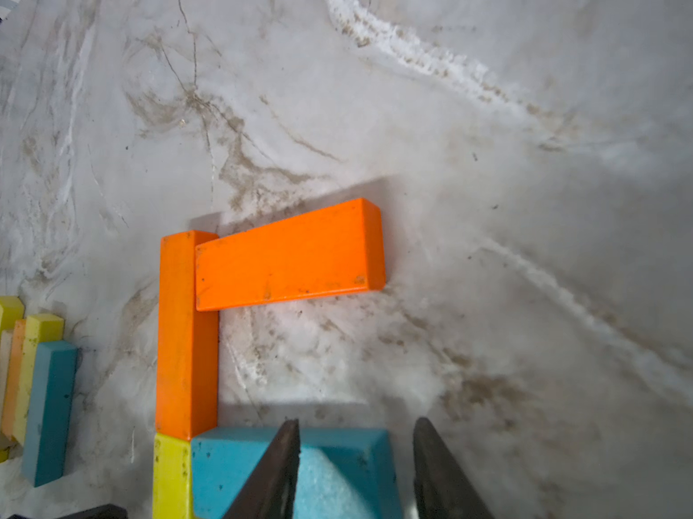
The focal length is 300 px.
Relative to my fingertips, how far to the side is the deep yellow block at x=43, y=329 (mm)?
239 to the left
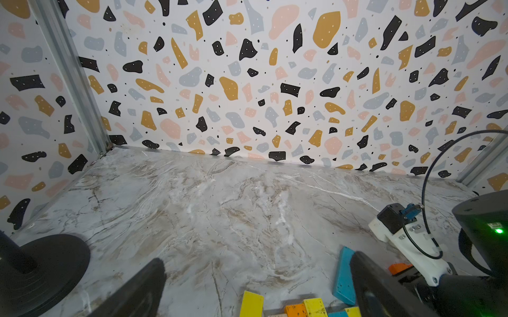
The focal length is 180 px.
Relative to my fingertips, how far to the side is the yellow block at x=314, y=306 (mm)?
93 to the right
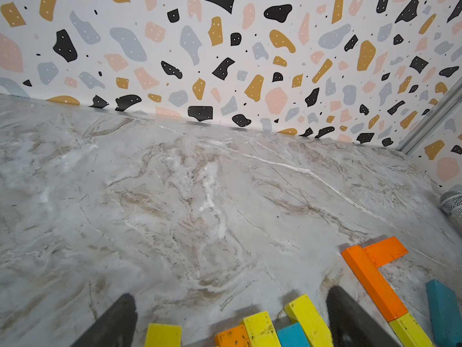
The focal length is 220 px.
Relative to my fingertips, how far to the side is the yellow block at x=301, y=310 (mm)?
85 to the right
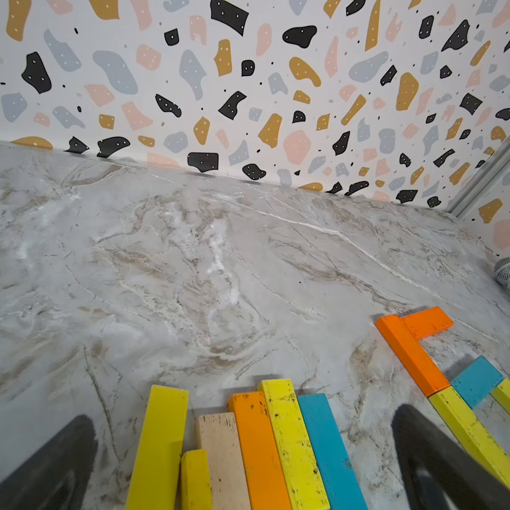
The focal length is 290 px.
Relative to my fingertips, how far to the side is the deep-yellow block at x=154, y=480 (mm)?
50 to the left
